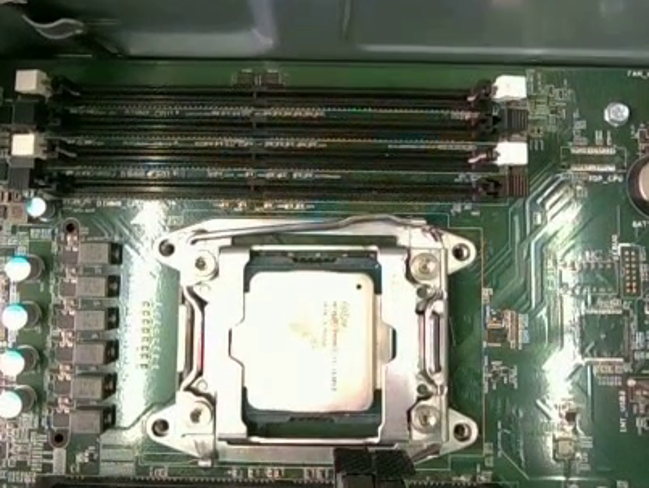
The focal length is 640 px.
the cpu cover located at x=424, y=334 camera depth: 0.20 m
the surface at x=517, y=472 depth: 0.20 m
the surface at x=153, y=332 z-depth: 0.20 m
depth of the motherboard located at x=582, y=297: 0.20 m
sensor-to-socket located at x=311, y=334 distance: 0.20 m
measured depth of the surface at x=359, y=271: 0.20 m
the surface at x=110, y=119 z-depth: 0.20 m
